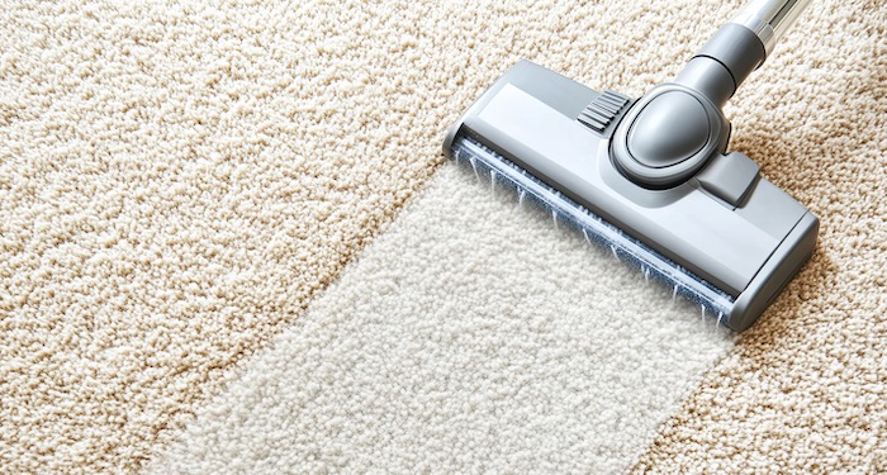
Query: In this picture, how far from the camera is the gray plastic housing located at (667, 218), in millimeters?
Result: about 928 mm
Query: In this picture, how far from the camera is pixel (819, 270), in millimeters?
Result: about 972 mm
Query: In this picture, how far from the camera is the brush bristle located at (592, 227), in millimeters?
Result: about 961 mm
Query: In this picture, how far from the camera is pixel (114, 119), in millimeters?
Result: about 1051 mm
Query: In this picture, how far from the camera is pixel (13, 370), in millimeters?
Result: about 970 mm
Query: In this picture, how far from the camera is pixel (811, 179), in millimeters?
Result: about 1000 mm
